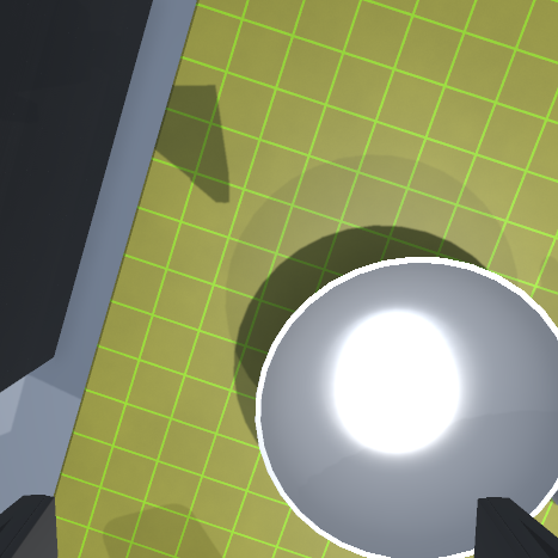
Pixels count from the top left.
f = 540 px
Operator: The gripper tips — how far from the bowl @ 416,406 (meters)?
Robot: 0.278
Operator: Looking down the gripper's axis, how far ahead of the tips is pixel 480,410 (meters)?
Robot: 0.239
Operator: Sideways, where's pixel 480,410 compared to the fingertips (meters)? Use signs: + is right.
Robot: 0.136
Operator: What's the left-right separation from the fingertips to pixel 504,347 (meters)? Positive means right.
Robot: 0.143
Operator: How far ahead of your fingertips is pixel 504,347, counting only the way the gripper faces (meters)?
Robot: 0.227
